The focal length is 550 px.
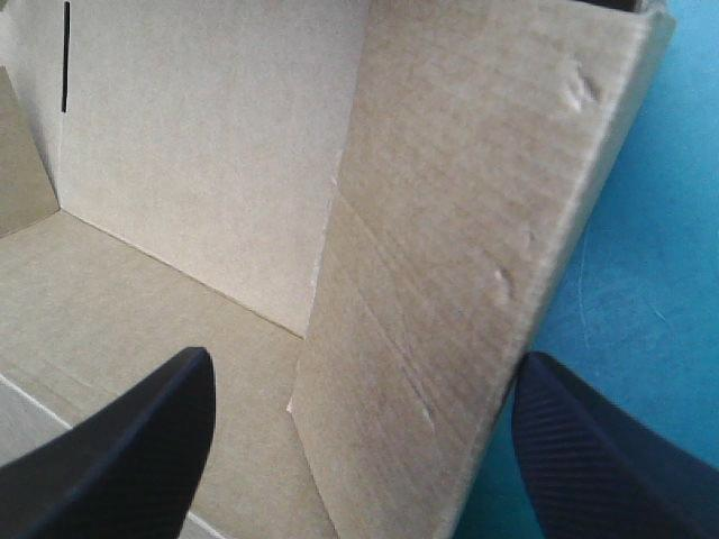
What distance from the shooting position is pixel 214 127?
264 mm

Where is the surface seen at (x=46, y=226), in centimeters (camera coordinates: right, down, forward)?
(-17.5, -0.9, 31.5)

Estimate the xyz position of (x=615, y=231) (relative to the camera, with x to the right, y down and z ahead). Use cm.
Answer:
(9.5, -0.4, 20.7)

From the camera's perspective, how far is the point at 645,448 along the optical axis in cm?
8.2

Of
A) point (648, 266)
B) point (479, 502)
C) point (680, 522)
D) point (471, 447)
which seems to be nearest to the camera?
point (680, 522)

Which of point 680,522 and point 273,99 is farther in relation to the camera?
point 273,99

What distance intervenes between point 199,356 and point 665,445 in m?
0.083

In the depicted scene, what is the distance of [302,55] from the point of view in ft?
0.771

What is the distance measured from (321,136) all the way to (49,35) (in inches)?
6.70

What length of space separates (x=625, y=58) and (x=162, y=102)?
233mm

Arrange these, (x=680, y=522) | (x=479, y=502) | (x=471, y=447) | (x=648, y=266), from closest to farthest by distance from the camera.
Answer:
(x=680, y=522) < (x=471, y=447) < (x=648, y=266) < (x=479, y=502)

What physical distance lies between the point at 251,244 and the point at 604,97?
0.203 m

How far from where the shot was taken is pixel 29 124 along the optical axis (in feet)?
1.041

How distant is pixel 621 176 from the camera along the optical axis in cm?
20.1

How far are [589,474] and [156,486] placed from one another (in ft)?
0.228

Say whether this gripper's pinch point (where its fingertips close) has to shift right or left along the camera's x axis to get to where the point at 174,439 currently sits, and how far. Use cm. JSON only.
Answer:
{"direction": "left", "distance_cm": 3.4}

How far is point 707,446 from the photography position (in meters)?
0.211

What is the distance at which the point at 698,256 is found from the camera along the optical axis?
19.7cm

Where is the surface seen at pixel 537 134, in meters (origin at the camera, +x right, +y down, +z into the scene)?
(0.035, -0.021, 0.107)

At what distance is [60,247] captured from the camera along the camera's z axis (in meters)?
0.300

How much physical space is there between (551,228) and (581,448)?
0.039 m

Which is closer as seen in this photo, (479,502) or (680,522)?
(680,522)

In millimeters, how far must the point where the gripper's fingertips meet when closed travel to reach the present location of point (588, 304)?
130

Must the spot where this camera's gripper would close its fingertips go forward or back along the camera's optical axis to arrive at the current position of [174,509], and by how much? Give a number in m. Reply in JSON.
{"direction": "back", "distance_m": 0.022}

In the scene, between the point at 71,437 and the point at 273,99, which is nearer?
the point at 71,437

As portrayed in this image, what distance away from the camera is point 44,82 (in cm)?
30.7

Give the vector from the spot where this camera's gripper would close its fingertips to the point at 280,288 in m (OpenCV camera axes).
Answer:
(-0.039, -0.010, 0.151)
